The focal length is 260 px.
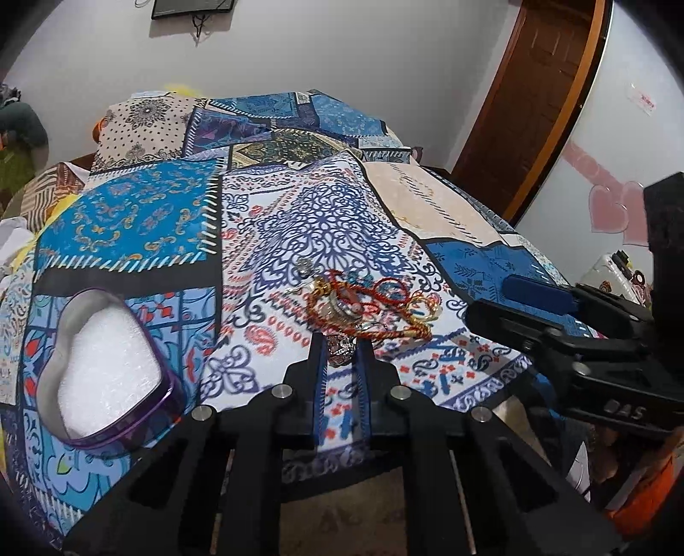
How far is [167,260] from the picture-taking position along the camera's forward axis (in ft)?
0.608

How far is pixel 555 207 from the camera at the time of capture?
86.7cm

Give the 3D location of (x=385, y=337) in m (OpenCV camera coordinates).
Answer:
(0.023, 0.033, 0.137)

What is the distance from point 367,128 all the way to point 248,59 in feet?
3.001

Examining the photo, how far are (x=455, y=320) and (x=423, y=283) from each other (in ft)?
0.117

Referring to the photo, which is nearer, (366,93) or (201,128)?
(201,128)

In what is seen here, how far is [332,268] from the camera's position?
165 mm

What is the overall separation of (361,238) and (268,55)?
1400 millimetres

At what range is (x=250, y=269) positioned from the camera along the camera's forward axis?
17.8 centimetres

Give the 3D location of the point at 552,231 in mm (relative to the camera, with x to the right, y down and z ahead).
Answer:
(950, -203, 899)

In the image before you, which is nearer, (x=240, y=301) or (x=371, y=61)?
(x=240, y=301)

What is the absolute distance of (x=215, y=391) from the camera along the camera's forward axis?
100mm

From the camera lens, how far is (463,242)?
0.742 feet

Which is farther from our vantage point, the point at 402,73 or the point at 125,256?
the point at 402,73

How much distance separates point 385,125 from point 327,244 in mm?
684

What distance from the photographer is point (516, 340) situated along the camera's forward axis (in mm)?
97

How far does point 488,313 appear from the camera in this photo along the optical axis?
11.2 centimetres
